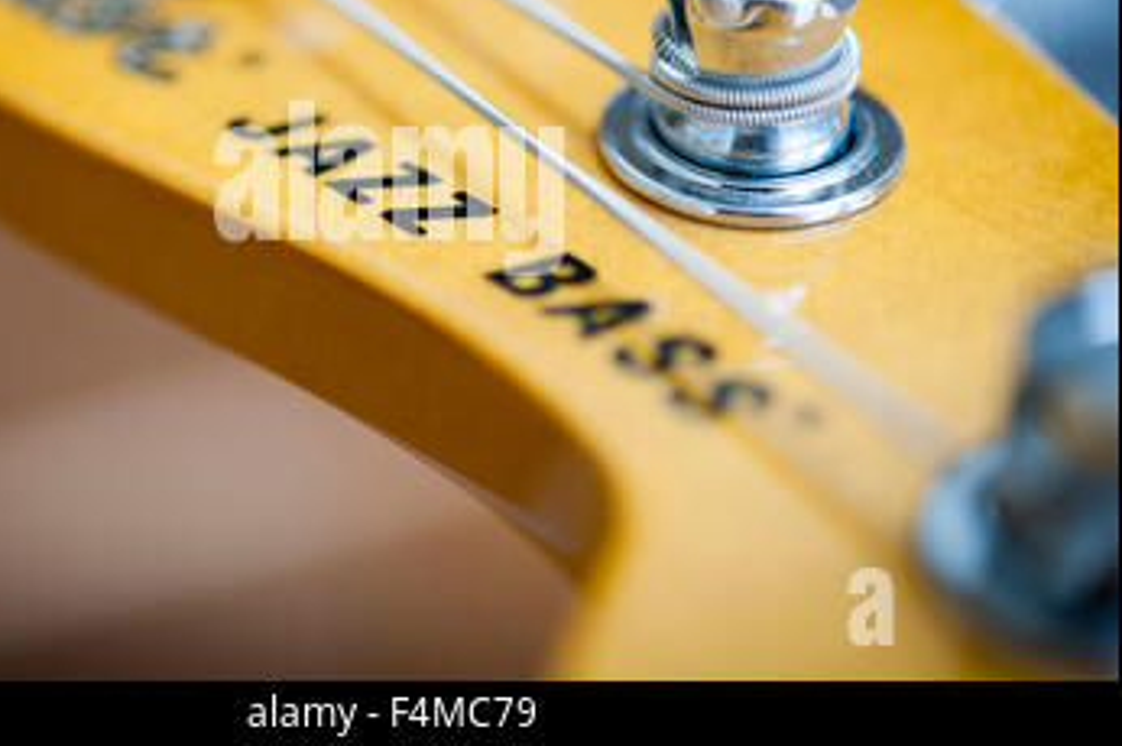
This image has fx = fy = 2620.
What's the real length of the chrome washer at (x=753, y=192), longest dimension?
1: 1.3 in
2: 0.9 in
2
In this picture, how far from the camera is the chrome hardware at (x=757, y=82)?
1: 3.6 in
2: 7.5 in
2
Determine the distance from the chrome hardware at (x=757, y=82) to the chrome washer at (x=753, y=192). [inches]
0.3 in
